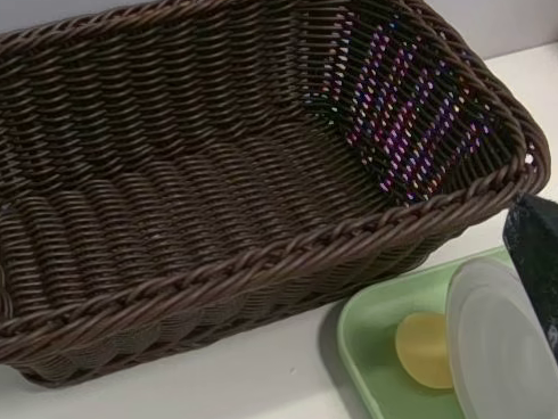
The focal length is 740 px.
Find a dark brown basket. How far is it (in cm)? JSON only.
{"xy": [221, 147], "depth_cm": 47.5}
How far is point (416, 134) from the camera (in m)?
0.41
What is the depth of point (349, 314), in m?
0.38
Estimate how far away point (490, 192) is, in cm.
31.8
